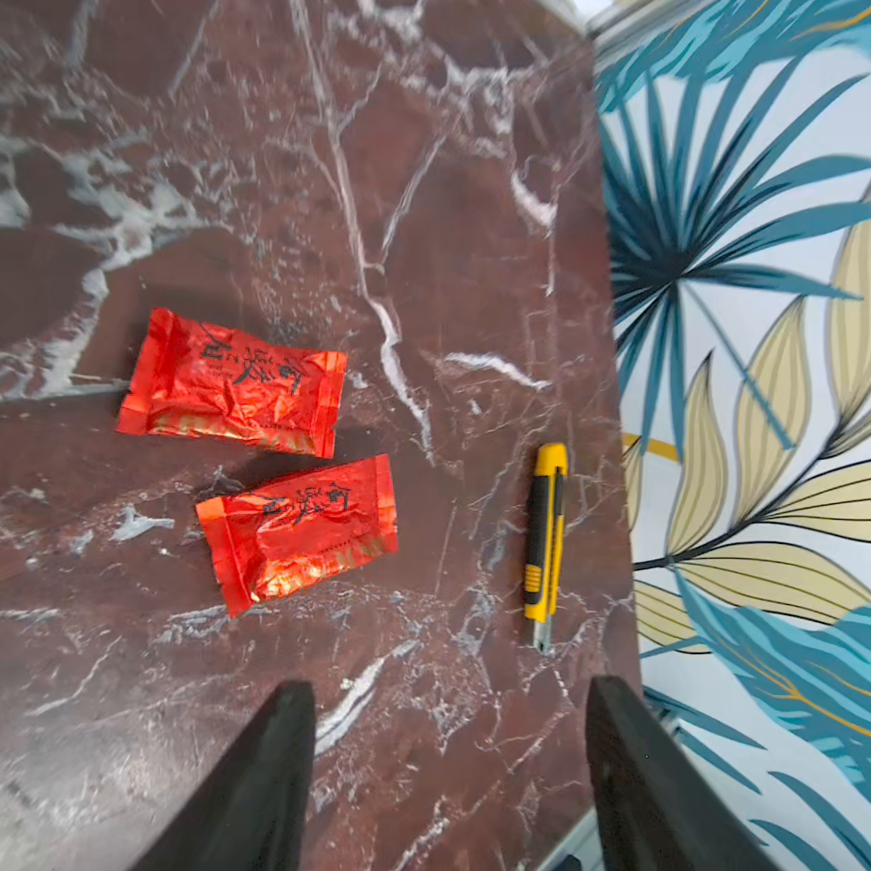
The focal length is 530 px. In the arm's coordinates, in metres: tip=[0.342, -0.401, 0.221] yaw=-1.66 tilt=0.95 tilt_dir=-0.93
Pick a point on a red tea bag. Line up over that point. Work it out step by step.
Red tea bag: pixel (218, 382)
Spot straight below the gripper: (122, 557)
Error right in the image ≈ 0.027 m
Error up in the image ≈ 0.075 m
Image right, in the arm's axes = (cos(yaw), sin(yaw)) = (cos(-1.66), sin(-1.66)) = (-0.089, -0.996)
Image up, in the arm's axes = (-sin(yaw), cos(yaw)) = (0.996, -0.089)
Move = error right · image right + error up · image up = 0.027 · (-0.089, -0.996) + 0.075 · (0.996, -0.089) = (0.072, -0.034) m
New position = tip + move = (0.342, -0.401) + (0.072, -0.034) = (0.414, -0.435) m
Distance to move = √(0.072² + (-0.034)²) = 0.080 m
Lined up to begin with (within 0.02 m)? 0.080 ≥ 0.02, so no
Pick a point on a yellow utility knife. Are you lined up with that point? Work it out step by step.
Yellow utility knife: pixel (552, 467)
Spot straight below the gripper: (122, 557)
Error right in the image ≈ 0.307 m
Error up in the image ≈ 0.034 m
Image right, in the arm's axes = (cos(yaw), sin(yaw)) = (cos(-1.66), sin(-1.66)) = (-0.089, -0.996)
Image up, in the arm's axes = (-sin(yaw), cos(yaw)) = (0.996, -0.089)
Move = error right · image right + error up · image up = 0.307 · (-0.089, -0.996) + 0.034 · (0.996, -0.089) = (0.007, -0.309) m
New position = tip + move = (0.342, -0.401) + (0.007, -0.309) = (0.349, -0.710) m
Distance to move = √(0.007² + (-0.309)²) = 0.309 m
Lined up (within 0.02 m)? 0.309 ≥ 0.02, so no
